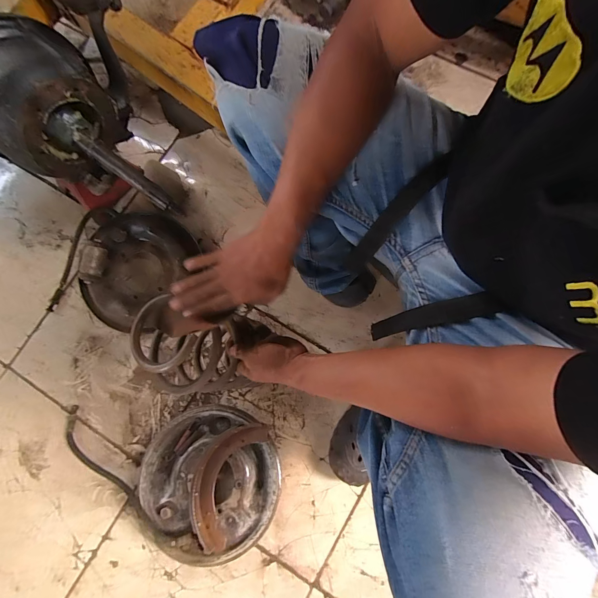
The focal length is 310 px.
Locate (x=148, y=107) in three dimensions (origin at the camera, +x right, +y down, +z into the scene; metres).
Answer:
(-0.398, -0.507, 0.809)

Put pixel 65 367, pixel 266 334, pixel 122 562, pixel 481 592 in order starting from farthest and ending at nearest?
pixel 65 367
pixel 122 562
pixel 266 334
pixel 481 592

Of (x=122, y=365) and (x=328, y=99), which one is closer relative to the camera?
(x=328, y=99)

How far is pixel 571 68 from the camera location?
0.574ft

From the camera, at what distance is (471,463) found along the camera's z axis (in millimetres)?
259

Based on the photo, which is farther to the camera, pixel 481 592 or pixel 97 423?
pixel 97 423

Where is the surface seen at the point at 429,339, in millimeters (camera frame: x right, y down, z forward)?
(151, 47, 353)

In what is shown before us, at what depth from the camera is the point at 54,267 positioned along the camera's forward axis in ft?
2.363

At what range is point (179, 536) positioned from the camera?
0.560 meters

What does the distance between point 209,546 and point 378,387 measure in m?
0.478

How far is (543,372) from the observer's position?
0.740 feet

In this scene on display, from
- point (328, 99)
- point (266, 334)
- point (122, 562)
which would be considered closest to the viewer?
point (328, 99)

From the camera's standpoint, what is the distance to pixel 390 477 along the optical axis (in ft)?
0.947

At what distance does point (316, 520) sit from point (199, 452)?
0.274 m

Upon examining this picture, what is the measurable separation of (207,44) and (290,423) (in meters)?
0.636

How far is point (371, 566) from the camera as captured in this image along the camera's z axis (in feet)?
1.969

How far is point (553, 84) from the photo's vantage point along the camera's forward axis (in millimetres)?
187

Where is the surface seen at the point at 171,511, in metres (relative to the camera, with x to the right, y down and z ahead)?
(-0.240, 0.400, 0.574)

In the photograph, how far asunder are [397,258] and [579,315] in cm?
19.5

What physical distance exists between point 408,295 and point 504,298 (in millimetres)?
108

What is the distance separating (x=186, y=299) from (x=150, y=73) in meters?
0.592

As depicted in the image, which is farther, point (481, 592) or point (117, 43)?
point (117, 43)

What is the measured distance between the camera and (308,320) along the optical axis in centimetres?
69.2
